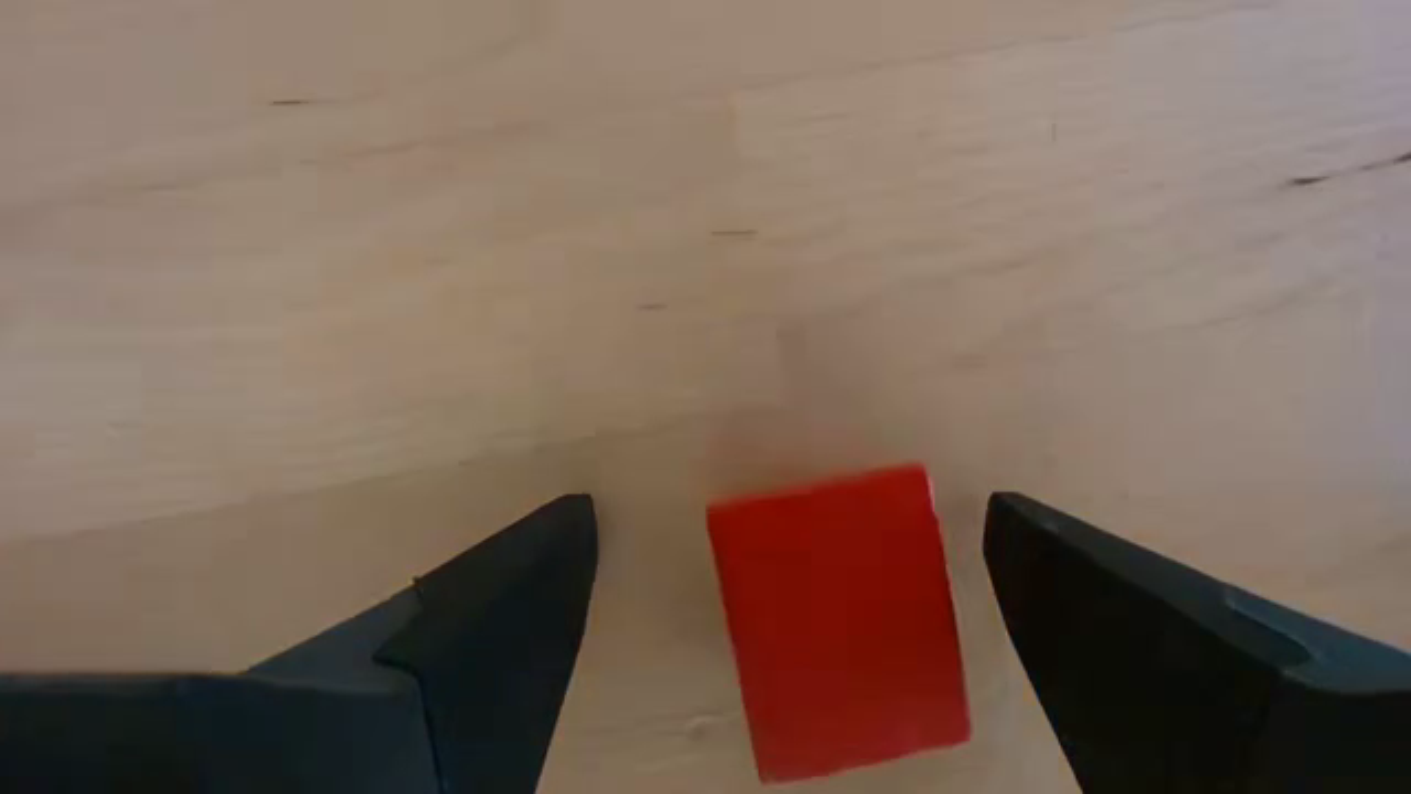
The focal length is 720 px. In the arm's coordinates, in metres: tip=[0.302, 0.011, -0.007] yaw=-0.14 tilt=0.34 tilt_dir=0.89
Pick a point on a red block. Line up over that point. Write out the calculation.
Red block: at (838, 623)
Where the gripper would land: (778, 527)
Offset right in the image ≈ 0.001 m
Offset up in the image ≈ -0.005 m
Image right, in the arm's axes = (cos(yaw), sin(yaw)) = (cos(-0.14), sin(-0.14)) = (0.990, -0.140)
Image up, in the arm's axes = (-sin(yaw), cos(yaw)) = (0.140, 0.990)
Move = offset right × image right + offset up × image up = 0.001 × (0.990, -0.140) + (-0.005) × (0.140, 0.990) = (0.000, -0.005) m
New position = tip + move = (0.302, 0.011) + (0.000, -0.005) = (0.302, 0.006) m
Length of the move = √(0.000² + (-0.005)²) = 0.005 m
Already lined up (within 0.02 m)? 0.005 < 0.02, so yes
